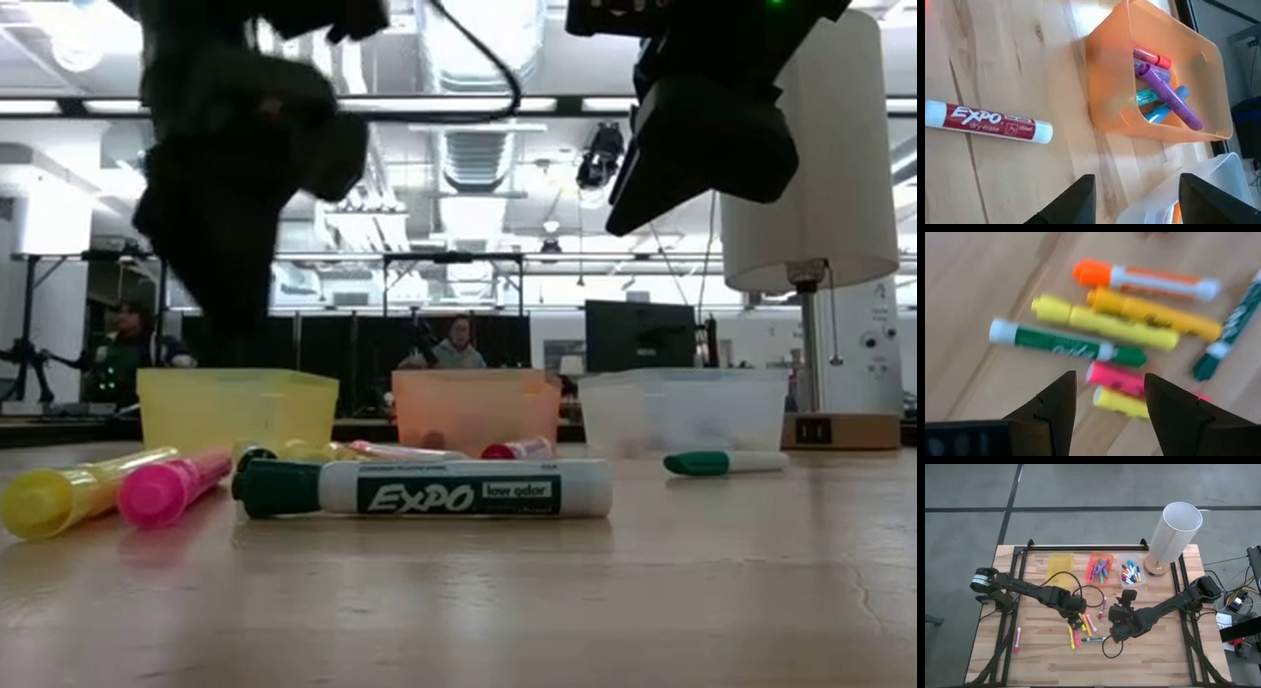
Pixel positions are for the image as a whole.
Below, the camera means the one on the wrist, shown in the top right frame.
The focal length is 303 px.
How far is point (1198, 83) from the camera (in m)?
0.42
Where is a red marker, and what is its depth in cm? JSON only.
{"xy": [957, 117], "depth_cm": 19.5}
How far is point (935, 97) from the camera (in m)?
0.20
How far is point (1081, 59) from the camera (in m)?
0.31
